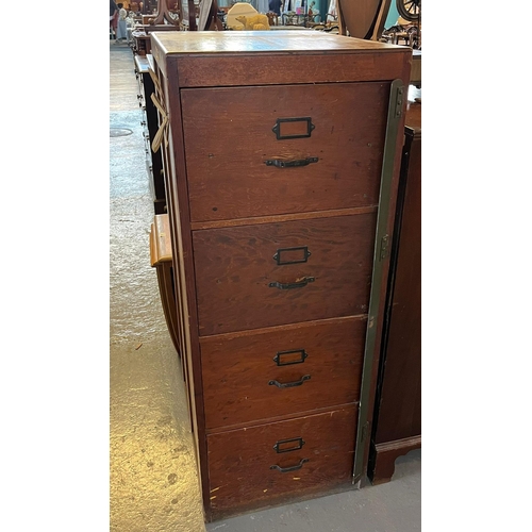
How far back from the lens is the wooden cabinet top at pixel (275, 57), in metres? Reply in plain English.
It's 1.34 meters away.
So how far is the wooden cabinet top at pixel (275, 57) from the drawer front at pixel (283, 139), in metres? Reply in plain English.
Somewhere around 0.15 meters.
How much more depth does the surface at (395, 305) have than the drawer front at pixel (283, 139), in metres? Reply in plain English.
Something like 0.27 meters.
